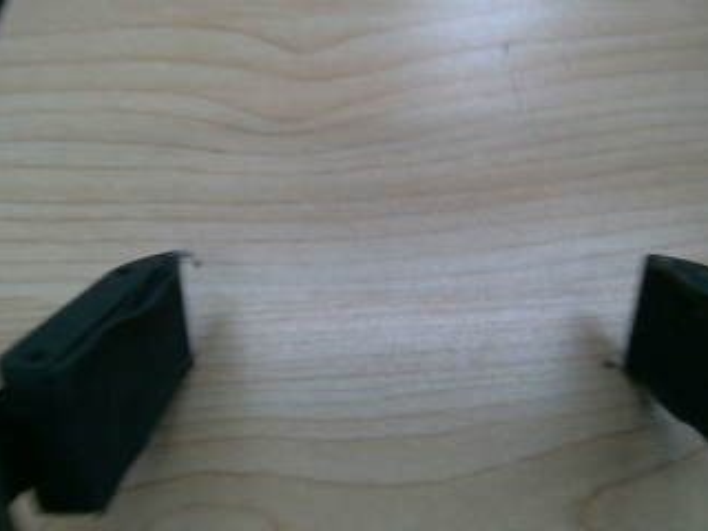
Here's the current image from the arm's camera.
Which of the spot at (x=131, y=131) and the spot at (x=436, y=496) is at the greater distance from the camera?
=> The spot at (x=131, y=131).
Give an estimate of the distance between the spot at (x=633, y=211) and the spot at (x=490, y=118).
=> 42mm.
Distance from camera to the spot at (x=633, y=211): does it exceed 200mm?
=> No.
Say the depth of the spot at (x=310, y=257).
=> 109mm.
